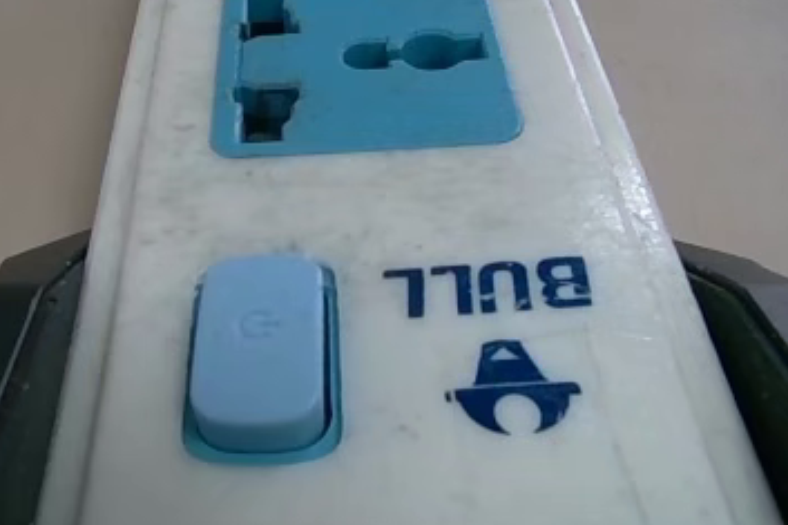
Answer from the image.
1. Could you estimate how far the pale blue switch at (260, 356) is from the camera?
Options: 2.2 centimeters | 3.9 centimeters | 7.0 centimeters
7.0 centimeters
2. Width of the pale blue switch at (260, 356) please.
1.1 centimeters
